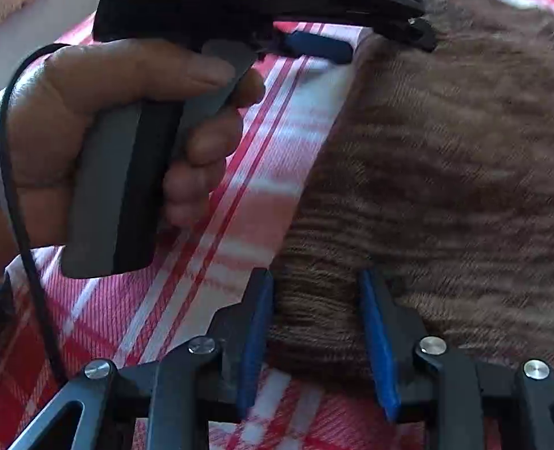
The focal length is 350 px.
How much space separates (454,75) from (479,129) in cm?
3.2

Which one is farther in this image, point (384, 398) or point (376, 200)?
point (376, 200)

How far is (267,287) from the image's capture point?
10.6cm

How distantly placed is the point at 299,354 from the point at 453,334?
0.155ft

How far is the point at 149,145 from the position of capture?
0.113 meters

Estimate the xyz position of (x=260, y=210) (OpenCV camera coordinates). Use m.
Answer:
(-0.007, -0.006, 0.148)

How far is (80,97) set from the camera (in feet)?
0.316

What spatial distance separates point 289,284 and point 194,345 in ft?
0.147

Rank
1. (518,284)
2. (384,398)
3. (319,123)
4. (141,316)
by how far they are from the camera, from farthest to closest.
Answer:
(319,123) → (141,316) → (518,284) → (384,398)

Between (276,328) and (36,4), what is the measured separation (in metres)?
1.600

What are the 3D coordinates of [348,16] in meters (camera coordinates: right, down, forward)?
(0.026, -0.080, 0.118)

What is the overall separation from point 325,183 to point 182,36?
7.4 centimetres

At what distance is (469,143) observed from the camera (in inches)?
4.34

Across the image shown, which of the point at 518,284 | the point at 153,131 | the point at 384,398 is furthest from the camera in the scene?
the point at 153,131

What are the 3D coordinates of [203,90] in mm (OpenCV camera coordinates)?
(-26, -45, 111)

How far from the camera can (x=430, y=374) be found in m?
0.067

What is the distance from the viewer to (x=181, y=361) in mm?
71

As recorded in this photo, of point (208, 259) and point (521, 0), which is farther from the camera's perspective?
point (521, 0)

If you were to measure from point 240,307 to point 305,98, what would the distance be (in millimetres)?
136

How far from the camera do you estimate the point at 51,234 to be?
11.5 cm

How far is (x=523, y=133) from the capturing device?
111 mm

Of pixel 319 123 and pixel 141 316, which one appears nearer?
pixel 141 316

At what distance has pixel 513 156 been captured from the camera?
107mm
